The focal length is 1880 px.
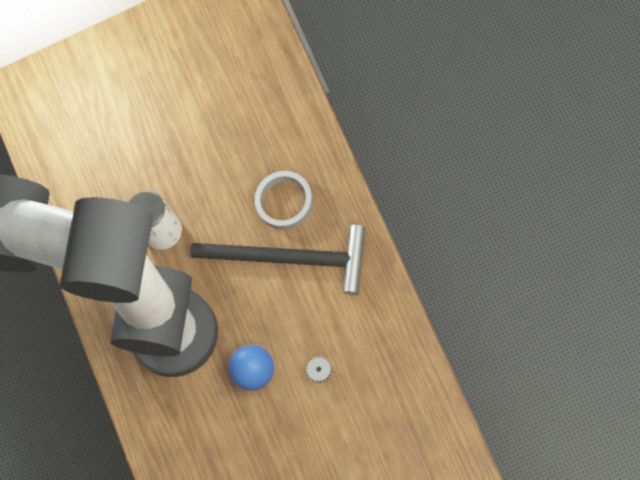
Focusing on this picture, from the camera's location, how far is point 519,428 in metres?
3.612

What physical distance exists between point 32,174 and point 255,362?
1.777 ft

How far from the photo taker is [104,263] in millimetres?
2514

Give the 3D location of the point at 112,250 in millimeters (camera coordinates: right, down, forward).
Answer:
(-279, 14, 2521)

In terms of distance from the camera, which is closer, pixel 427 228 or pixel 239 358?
pixel 239 358

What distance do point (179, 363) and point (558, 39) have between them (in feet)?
4.106

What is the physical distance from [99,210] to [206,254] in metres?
0.534

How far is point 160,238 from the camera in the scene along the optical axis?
303.3 cm

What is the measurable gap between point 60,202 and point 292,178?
0.399 m

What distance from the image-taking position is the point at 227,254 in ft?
9.990

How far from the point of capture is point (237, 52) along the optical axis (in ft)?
10.403

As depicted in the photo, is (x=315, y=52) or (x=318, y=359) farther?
(x=315, y=52)

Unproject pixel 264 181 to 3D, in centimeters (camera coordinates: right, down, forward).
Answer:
(-9.1, -9.6, 307.0)

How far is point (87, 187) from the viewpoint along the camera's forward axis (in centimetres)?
314.6

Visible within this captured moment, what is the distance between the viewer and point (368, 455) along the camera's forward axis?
2.936 metres

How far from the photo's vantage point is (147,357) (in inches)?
118.32

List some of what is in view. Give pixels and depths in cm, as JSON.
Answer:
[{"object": "can", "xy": [162, 221], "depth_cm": 298.7}, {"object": "ball", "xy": [251, 367], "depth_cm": 293.4}]
